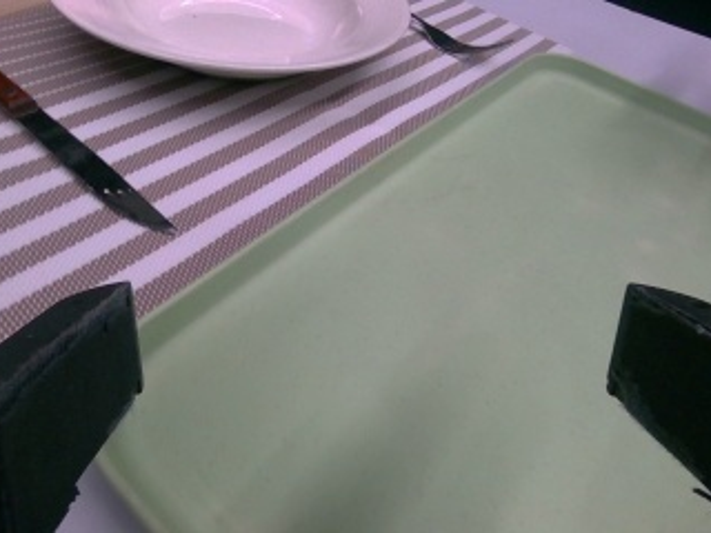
Looking through the camera, the knife located at x=38, y=123 is about 21.8 cm away.
Comparing how far pixel x=625, y=507 and pixel x=541, y=272 are from the camera, the nearer is pixel x=625, y=507.
In camera coordinates, pixel x=596, y=300 has a depth of 21.0 cm.
Going straight from pixel x=541, y=272 to the knife located at x=38, y=123 covers 24.1 cm.
Seen from the camera, pixel x=421, y=272 lies at a depth of 20.3 cm.
